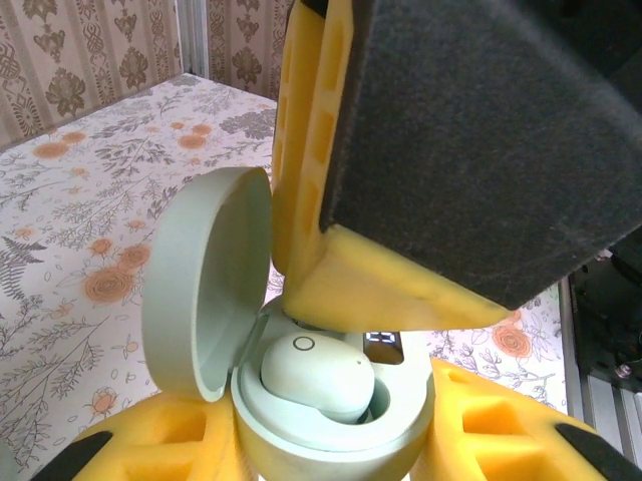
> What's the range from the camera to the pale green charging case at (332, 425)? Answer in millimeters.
63 mm.
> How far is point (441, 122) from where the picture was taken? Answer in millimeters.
44 mm.
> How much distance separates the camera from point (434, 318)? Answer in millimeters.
63 mm.
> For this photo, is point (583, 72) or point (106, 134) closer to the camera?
Point (583, 72).
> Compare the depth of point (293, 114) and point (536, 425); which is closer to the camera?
Point (536, 425).
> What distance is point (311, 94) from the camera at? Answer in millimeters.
83 mm.
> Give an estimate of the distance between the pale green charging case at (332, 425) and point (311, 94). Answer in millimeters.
65 mm.
